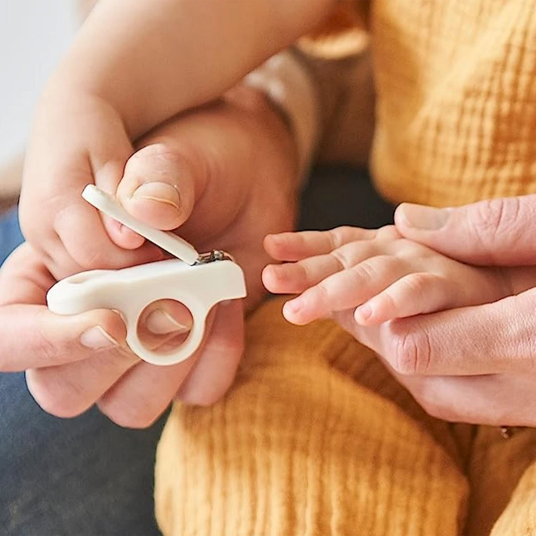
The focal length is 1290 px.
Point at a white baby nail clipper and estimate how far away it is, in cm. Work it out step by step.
Pixel: (151, 284)
Edge pixels: (58, 282), (246, 293)
Size in the image = √((246 - 58)² + (293 - 282)²) = 188 px
Real size ≈ 5.2 cm
Distance = focal length × real size / size in the image = 1290 × 5.2 / 188 = 35.7 cm
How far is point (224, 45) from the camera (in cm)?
43.7
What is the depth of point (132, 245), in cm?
36.8
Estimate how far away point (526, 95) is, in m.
0.425
